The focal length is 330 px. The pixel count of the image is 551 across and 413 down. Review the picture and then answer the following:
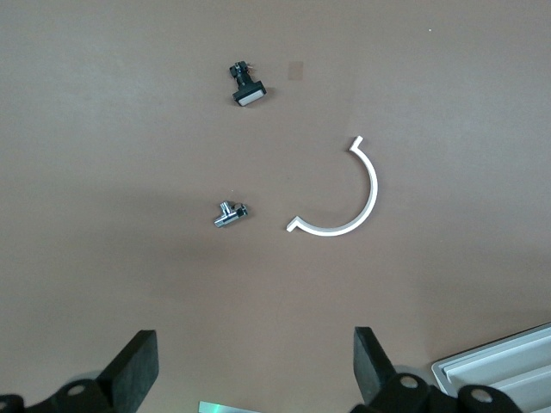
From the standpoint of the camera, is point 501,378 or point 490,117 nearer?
point 490,117

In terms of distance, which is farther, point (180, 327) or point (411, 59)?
point (180, 327)

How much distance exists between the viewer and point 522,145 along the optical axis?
21.01 inches

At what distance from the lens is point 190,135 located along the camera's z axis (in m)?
0.58

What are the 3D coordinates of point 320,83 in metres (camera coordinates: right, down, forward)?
(0.070, -0.207, 0.545)

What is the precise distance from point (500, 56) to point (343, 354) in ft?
1.86

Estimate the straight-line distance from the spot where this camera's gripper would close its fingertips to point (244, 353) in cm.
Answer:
51.8

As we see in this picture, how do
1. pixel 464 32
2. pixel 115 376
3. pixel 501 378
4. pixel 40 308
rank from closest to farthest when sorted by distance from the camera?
pixel 115 376 → pixel 464 32 → pixel 501 378 → pixel 40 308

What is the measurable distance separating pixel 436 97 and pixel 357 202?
8.26 inches

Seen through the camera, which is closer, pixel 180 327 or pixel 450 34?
pixel 450 34

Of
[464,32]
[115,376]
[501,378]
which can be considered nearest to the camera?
[115,376]

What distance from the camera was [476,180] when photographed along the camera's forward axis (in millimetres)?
548

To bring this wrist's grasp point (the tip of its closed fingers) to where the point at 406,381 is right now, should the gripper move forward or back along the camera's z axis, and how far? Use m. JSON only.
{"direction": "back", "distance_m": 0.060}

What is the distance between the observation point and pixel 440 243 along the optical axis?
57.0 cm

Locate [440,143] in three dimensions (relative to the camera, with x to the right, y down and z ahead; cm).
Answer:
(26.6, -11.0, 54.4)

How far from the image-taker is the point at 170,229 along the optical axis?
1.989 feet

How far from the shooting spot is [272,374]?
0.64 meters

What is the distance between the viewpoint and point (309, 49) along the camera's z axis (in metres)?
0.54

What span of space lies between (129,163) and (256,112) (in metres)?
0.24

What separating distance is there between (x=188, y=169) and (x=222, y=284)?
216 millimetres

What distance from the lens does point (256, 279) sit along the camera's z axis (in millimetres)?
608

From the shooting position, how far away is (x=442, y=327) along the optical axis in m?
0.59

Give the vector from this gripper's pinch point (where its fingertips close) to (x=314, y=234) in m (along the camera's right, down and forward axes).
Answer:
(0.074, -0.020, 0.421)

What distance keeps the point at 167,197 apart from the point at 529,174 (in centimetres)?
61.2

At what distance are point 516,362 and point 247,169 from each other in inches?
22.20

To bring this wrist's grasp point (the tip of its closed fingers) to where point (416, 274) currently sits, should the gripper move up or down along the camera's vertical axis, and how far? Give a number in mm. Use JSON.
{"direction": "down", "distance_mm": 50}

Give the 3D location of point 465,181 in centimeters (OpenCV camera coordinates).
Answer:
(31.0, -4.8, 55.0)
